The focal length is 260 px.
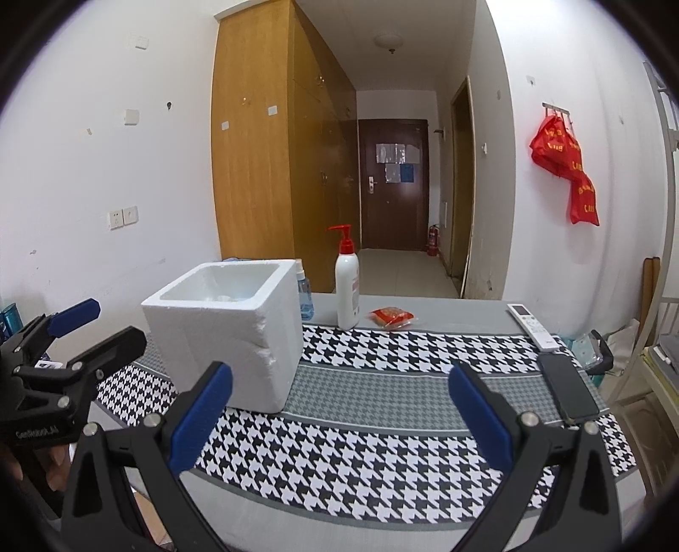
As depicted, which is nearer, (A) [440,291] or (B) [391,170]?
(A) [440,291]

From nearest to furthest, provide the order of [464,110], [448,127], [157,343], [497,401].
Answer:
[497,401], [157,343], [464,110], [448,127]

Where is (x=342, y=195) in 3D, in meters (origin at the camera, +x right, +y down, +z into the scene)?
(0.024, -1.035, 2.769)

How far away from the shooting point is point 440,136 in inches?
118.25

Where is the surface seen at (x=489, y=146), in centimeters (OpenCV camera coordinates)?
(99.6, -94.7, 132.9)

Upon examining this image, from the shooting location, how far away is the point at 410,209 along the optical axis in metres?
3.687

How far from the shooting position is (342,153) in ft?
8.660

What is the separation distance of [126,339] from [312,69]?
7.287 ft

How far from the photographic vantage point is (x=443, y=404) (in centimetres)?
31.3

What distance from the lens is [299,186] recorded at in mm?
1572

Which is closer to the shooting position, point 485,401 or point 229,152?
point 485,401

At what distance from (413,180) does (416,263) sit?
4.194 ft

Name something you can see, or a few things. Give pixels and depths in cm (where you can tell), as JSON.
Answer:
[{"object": "red soft packet", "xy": [391, 317], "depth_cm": 50.2}, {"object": "dark phone", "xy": [568, 390]}, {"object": "clear blue bottle", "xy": [304, 299]}, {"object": "white remote", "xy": [534, 326], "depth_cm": 42.9}, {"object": "white pump bottle", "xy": [348, 293], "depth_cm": 48.0}]

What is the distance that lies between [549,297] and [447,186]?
2.129m

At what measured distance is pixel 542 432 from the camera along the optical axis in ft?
0.174

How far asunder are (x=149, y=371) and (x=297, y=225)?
53.64 inches

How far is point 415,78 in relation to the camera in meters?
2.516

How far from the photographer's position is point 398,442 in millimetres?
264
